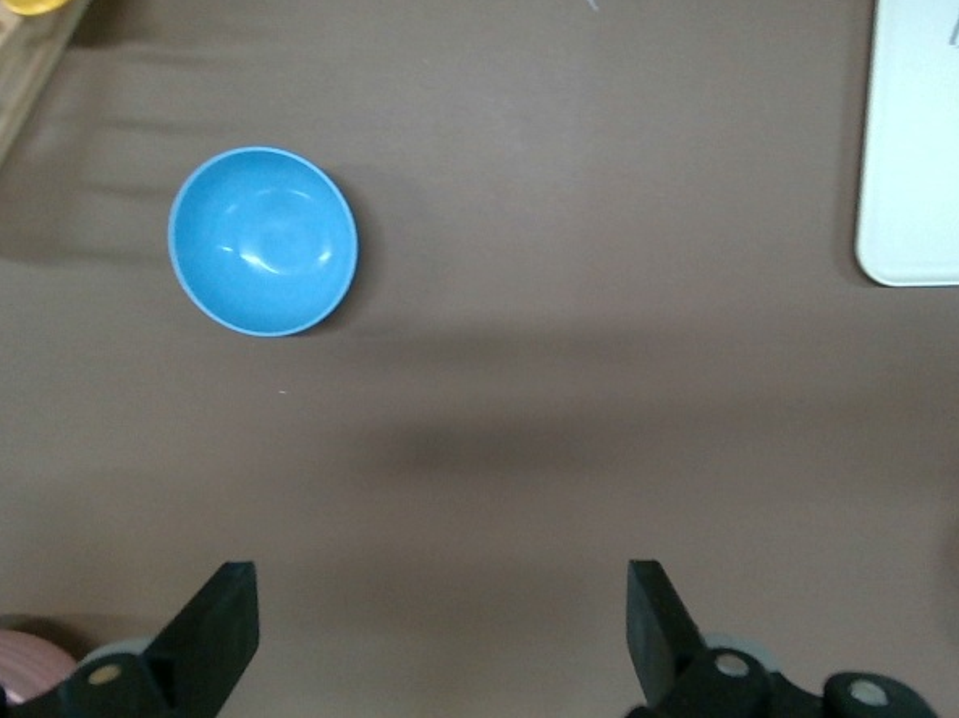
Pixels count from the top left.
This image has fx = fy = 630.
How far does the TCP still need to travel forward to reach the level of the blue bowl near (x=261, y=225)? Roughly 33.0 centimeters.
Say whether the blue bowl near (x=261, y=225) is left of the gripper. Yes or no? yes
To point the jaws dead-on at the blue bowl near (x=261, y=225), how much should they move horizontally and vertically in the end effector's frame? Left 16.2 centimeters; up 12.0 centimeters.
